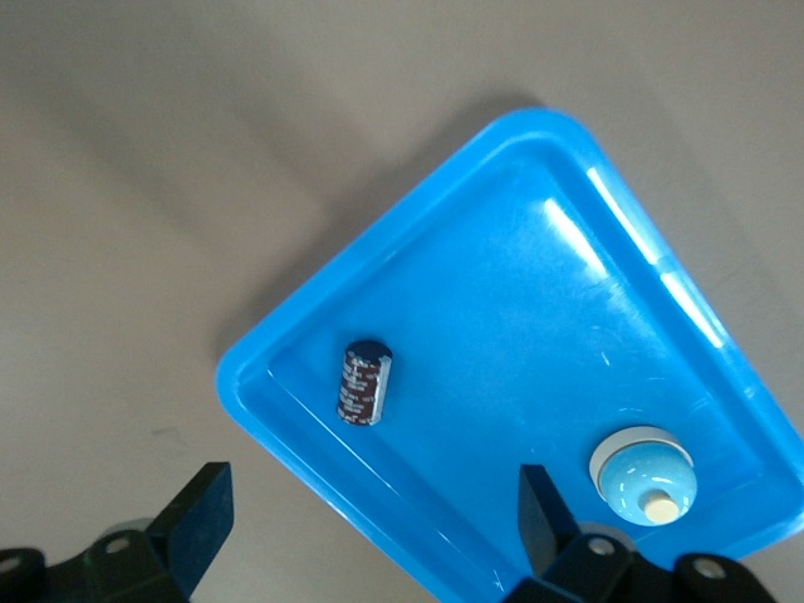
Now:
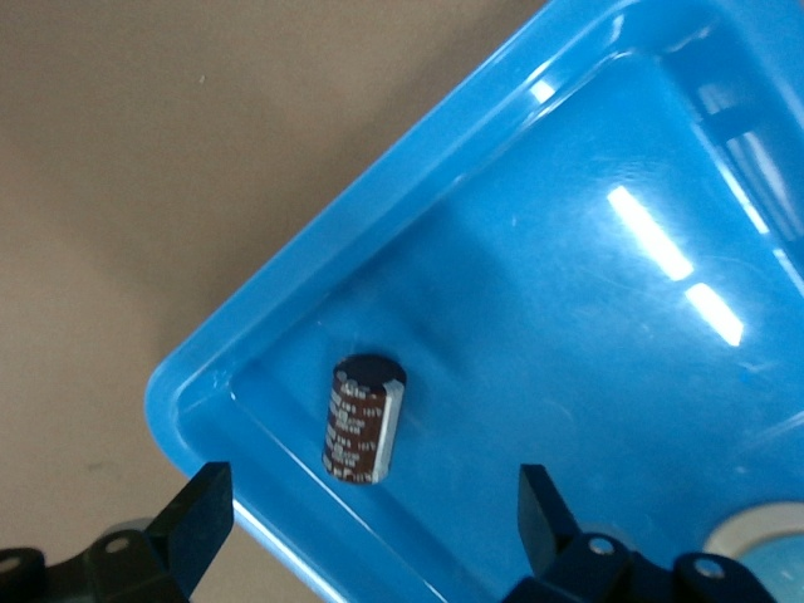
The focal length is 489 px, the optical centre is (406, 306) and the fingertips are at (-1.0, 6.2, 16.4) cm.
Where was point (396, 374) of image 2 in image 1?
[386, 352]
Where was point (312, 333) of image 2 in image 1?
[328, 328]
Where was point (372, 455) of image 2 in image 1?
[371, 405]
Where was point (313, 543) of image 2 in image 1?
[329, 472]
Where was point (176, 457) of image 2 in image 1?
[236, 416]
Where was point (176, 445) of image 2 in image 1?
[237, 407]
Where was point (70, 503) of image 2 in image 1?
[136, 462]
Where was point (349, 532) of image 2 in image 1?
[353, 465]
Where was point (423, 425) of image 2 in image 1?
[403, 387]
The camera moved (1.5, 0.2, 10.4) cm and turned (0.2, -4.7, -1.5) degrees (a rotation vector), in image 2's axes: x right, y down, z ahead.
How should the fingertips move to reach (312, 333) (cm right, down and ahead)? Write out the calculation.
In image 1: (328, 328)
Lens distortion: small
With the camera's turn undone = (328, 328) rotated by (-0.2, 4.7, 1.5) degrees = (368, 328)
Parallax in x = 368 - 312 = 56 px
Pixels from centre = 368 - 406 = -38 px
Depth = (focal length × move right - pixels from centre × move ahead) / parallax = (489 × 1.5 - (-38) × 10.4) / 56 = (733.5 - (-395.2)) / 56 = 1128.7 / 56 = 20.2 cm
Right of the camera = (x - centre x) × depth / focal length = (312 - 406) × 20.2 / 489 = -3.9 cm
Down from the camera = (y - centre y) × depth / focal length = (333 - 306) × 20.2 / 489 = 1.1 cm
Offset = (right, down, depth) - fingertips = (-3.9, 1.1, 20.2) - (-1.0, 6.2, 16.4) = (-2.9, -5.1, 3.8) cm
Between the fingers? no
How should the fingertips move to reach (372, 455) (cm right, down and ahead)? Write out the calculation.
In image 1: (371, 405)
Lens distortion: small
With the camera's turn undone = (371, 405) rotated by (-0.2, 4.7, 1.5) degrees = (409, 406)
Parallax in y = 406 - 455 = -49 px
Pixels from centre = 406 - 306 = 100 px
Depth = (focal length × move down - pixels from centre × move ahead) / parallax = (489 × 0.2 - 100 × 10.4) / (-49) = (97.8 - 1040) / (-49) = -942.2 / (-49) = 19.2 cm
Right of the camera = (x - centre x) × depth / focal length = (372 - 406) × 19.2 / 489 = -1.3 cm
Down from the camera = (y - centre y) × depth / focal length = (455 - 306) × 19.2 / 489 = 5.9 cm
Offset = (right, down, depth) - fingertips = (-1.3, 5.9, 19.2) - (-1.0, 6.2, 16.4) = (-0.3, -0.3, 2.8) cm
Between the fingers? no
